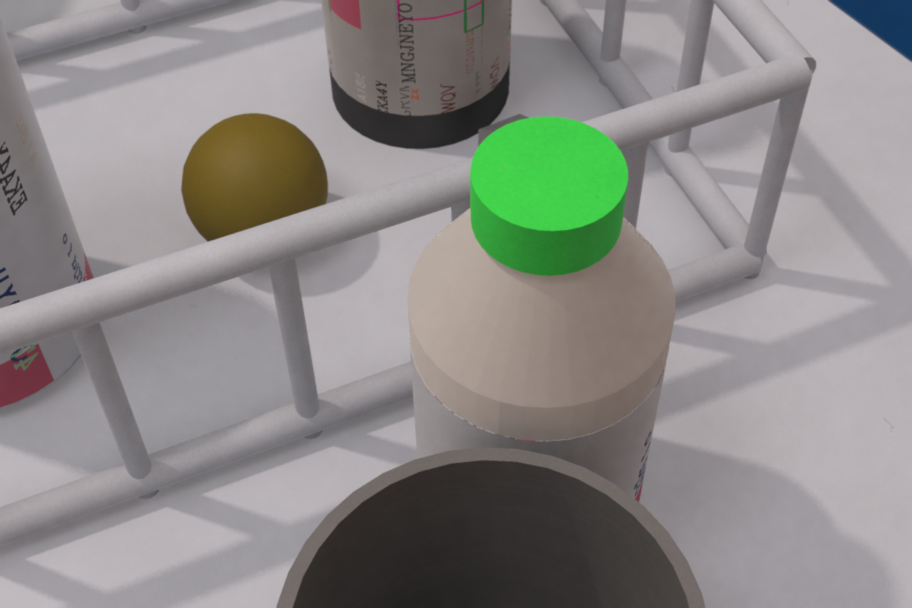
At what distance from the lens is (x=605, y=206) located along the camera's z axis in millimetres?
248

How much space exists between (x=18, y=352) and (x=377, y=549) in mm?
131

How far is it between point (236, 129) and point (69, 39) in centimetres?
11.3

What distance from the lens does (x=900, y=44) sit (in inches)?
63.41

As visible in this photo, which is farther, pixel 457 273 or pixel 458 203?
pixel 458 203

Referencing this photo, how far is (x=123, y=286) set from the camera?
29.1cm

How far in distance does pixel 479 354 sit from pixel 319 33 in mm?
233

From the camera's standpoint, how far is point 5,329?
0.28 m

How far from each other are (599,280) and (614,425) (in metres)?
0.04

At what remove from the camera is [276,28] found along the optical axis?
0.47m

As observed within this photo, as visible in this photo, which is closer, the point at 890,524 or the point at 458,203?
the point at 458,203

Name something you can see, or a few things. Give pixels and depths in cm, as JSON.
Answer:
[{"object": "bottle", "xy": [542, 309], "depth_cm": 25.9}]

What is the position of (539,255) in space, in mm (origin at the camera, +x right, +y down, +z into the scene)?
(16, -9, 250)

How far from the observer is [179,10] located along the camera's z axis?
467 millimetres

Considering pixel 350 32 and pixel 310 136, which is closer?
pixel 350 32

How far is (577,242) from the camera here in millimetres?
248

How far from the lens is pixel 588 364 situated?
26.4 cm

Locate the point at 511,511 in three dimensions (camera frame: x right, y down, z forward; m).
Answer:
(0.012, 0.044, 0.281)
